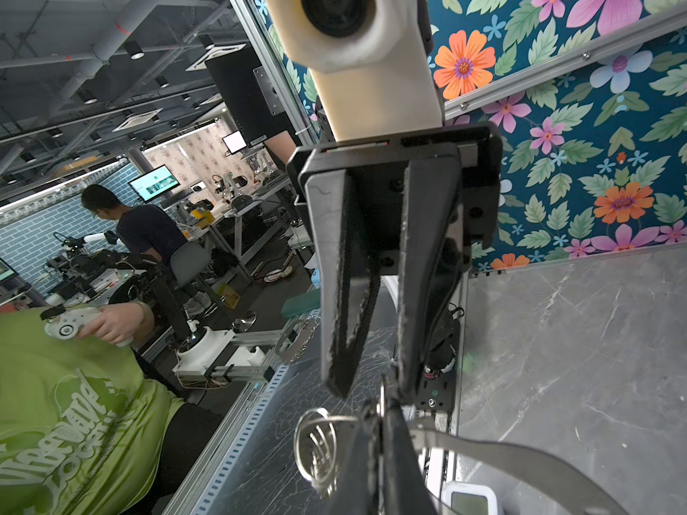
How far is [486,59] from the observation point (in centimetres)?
52.3

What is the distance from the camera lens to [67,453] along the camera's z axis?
0.714 m

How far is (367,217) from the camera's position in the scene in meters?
0.144

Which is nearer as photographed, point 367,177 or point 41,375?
point 367,177

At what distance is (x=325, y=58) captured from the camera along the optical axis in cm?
8.9

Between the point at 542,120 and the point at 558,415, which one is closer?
the point at 558,415

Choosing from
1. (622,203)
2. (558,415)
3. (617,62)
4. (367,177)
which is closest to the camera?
(367,177)

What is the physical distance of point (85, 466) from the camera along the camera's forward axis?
73.2cm

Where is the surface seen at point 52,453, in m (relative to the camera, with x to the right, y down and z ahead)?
(-0.595, 0.379, 0.699)

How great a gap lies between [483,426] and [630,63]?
25.35 inches

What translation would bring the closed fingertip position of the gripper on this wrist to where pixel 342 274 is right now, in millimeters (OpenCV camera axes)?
(-11, -42, 14)

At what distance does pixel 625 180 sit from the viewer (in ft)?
1.748

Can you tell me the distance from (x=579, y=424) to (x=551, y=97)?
544 mm

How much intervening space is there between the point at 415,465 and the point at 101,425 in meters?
0.960

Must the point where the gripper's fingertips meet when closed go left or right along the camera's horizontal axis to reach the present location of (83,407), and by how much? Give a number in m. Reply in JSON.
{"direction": "left", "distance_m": 0.596}

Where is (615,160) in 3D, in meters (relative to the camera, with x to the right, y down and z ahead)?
(0.559, -0.188, 0.523)

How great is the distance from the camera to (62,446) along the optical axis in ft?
2.334

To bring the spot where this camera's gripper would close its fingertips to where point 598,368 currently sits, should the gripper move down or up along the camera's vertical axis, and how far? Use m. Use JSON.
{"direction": "down", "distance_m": 0.120}

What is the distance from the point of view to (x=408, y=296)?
10.1cm

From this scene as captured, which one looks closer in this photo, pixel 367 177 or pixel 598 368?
pixel 367 177

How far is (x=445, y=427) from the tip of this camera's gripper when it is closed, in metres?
0.476

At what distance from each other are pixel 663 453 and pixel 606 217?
46.2cm

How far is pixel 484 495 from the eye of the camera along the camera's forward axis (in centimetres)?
35.3

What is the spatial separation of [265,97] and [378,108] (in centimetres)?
82.1

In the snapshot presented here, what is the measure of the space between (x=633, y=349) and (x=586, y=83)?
0.453 metres

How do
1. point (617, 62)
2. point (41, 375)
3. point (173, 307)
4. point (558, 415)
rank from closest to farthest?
point (558, 415), point (617, 62), point (41, 375), point (173, 307)

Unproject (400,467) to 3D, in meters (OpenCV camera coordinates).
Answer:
(0.013, 0.044, 0.066)
